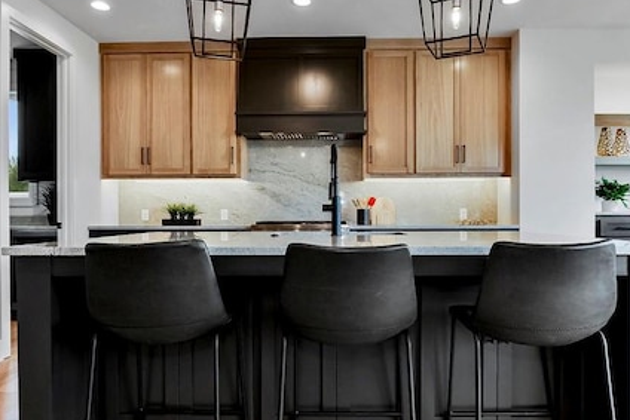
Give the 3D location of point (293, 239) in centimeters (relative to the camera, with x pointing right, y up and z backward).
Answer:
(-9, -12, -219)

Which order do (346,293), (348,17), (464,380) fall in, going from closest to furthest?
1. (346,293)
2. (464,380)
3. (348,17)

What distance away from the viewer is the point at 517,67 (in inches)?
181

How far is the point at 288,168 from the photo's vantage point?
5311 mm

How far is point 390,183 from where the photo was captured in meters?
5.18

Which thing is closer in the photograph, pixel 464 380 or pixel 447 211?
pixel 464 380

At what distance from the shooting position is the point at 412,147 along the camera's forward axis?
15.8 ft

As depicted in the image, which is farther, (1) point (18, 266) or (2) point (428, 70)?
(2) point (428, 70)

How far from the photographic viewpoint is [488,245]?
6.10ft

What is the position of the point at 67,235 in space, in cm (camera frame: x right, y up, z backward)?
(-205, -21, -448)

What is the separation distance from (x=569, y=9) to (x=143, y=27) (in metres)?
3.46

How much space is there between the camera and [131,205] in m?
5.34

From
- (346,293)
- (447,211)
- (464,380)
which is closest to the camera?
(346,293)

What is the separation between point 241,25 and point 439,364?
11.0ft

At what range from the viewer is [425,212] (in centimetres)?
518

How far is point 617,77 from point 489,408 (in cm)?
419

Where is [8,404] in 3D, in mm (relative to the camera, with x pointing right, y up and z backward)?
(-1604, -1020, -2803)

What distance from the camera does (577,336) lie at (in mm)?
1648

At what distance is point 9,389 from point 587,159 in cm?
453

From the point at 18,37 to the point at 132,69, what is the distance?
0.99m

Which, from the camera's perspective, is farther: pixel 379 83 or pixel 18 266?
pixel 379 83

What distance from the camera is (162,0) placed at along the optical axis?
161 inches

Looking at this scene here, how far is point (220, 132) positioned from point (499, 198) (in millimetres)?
2681
